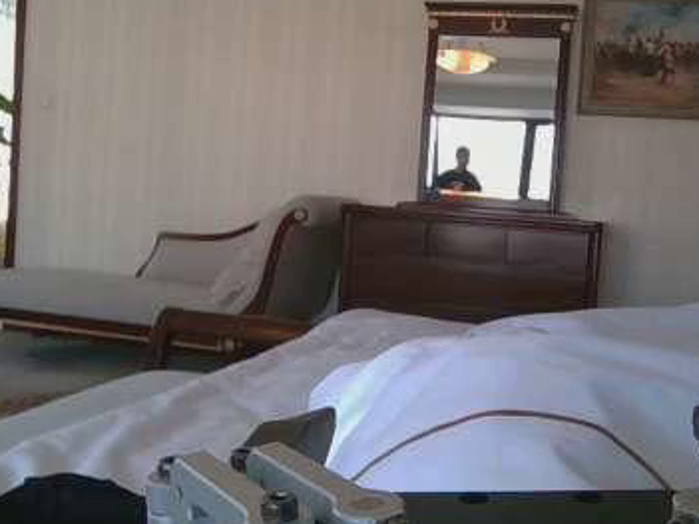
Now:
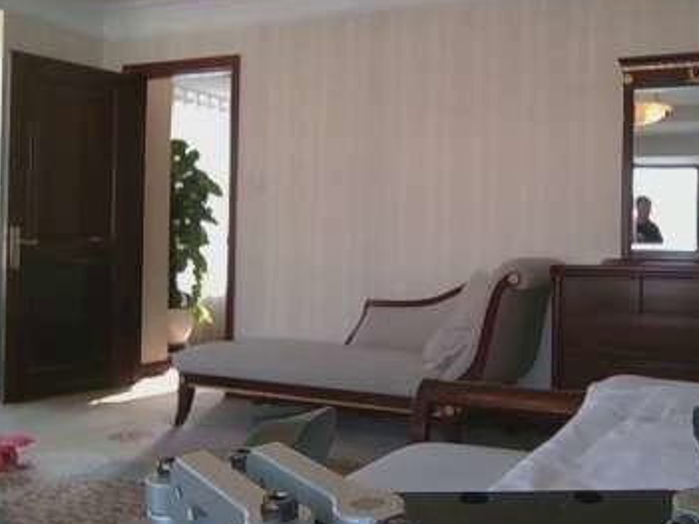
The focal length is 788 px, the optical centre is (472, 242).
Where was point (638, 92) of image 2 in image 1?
[443, 38]
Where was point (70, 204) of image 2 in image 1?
out of view
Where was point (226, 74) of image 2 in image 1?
out of view
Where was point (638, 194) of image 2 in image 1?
[441, 141]
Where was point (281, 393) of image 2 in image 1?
[54, 324]
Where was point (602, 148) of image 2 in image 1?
[404, 92]
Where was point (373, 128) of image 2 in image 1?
[173, 53]
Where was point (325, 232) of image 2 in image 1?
[118, 158]
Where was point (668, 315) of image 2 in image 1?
[450, 258]
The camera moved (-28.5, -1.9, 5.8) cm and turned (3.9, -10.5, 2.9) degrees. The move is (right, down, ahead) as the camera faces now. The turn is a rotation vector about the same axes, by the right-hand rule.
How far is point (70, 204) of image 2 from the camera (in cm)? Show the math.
In image 1: out of view, so can't triangulate
Estimated depth ~ 465.9 cm
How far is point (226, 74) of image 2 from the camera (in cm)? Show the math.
In image 1: out of view, so can't triangulate
Estimated depth ~ 488.1 cm
